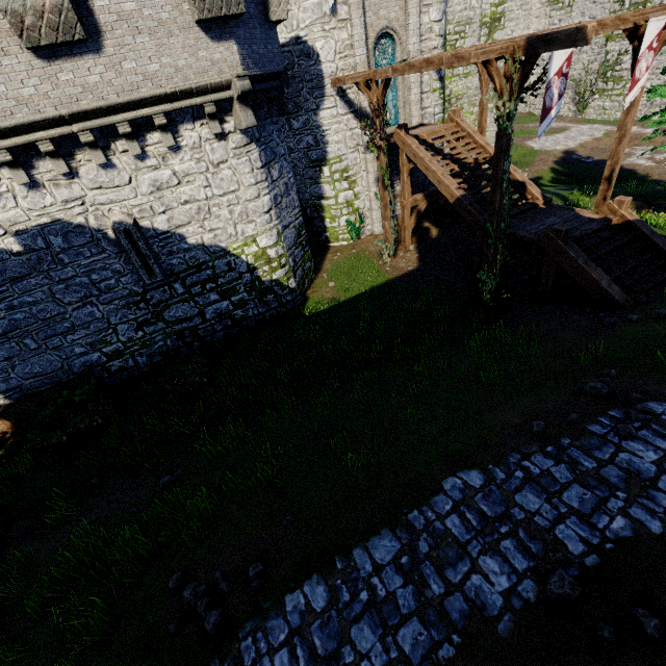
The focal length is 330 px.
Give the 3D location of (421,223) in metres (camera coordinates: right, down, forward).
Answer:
(5.13, -6.33, 19.20)

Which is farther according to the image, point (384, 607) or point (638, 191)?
point (638, 191)

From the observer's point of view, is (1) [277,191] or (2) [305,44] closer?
(1) [277,191]

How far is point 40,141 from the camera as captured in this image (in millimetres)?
8758

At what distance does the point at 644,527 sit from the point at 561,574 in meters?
1.23

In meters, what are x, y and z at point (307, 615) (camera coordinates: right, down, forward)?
(-0.34, 3.78, 4.45)

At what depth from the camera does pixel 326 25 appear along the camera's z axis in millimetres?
14086

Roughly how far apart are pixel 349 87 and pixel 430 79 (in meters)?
4.82

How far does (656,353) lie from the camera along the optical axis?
22.3ft

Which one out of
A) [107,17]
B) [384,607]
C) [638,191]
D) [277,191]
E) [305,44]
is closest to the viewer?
[384,607]

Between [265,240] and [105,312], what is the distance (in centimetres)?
630

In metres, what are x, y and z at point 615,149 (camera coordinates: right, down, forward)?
(9.96, -6.48, 11.74)

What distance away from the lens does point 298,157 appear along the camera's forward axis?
1742 cm

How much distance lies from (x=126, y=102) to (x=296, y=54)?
917cm

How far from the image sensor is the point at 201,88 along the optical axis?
966cm

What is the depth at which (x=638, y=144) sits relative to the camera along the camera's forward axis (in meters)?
22.9

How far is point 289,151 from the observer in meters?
17.3

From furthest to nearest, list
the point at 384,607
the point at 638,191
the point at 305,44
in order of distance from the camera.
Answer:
the point at 638,191, the point at 305,44, the point at 384,607

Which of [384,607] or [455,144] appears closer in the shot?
[384,607]

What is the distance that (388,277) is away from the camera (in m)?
15.9

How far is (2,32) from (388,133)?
14369 mm

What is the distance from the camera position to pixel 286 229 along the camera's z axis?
45.9ft

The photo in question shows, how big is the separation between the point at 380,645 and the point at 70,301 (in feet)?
41.7
